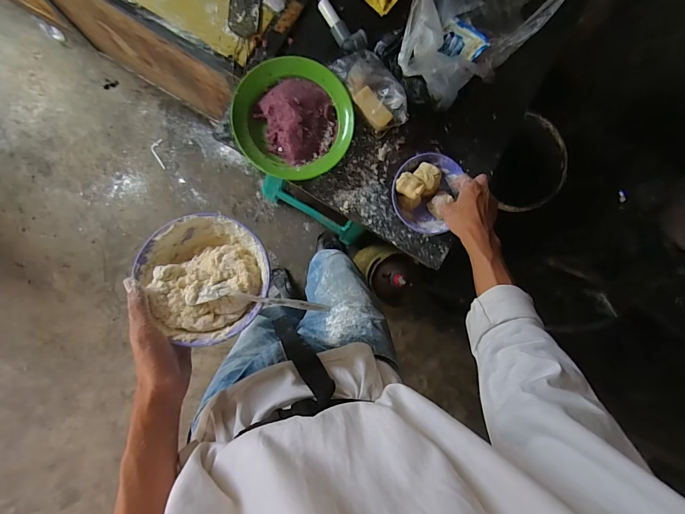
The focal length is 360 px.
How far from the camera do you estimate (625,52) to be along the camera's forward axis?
108.5 cm

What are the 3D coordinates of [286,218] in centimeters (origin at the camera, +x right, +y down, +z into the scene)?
(-21.9, -15.1, 140.8)

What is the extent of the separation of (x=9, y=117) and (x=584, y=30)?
1956mm

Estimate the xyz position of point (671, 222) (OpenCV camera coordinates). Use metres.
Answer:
(0.864, -0.091, 0.945)

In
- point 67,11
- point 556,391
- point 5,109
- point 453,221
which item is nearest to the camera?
point 556,391

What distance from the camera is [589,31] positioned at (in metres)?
1.12

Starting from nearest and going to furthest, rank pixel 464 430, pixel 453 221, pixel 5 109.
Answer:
pixel 464 430 < pixel 453 221 < pixel 5 109

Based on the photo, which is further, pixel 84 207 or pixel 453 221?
pixel 84 207

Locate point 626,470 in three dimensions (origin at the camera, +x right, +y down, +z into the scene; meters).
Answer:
(0.198, 0.149, 0.251)

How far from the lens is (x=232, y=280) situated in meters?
0.41

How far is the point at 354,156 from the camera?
2.259ft

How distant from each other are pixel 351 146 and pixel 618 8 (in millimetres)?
976

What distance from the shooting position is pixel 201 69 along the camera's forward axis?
2.730 feet

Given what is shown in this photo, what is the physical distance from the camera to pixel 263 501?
0.28 metres

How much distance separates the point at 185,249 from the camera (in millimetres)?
444

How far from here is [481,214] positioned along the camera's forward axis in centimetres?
54.8

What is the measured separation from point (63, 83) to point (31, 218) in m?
0.49

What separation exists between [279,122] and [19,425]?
1498 millimetres

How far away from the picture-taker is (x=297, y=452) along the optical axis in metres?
0.32

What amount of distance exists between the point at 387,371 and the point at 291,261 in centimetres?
97.3

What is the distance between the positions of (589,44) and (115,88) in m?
1.62

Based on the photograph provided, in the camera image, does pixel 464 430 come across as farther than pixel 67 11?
No

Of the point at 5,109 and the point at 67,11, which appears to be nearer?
the point at 67,11
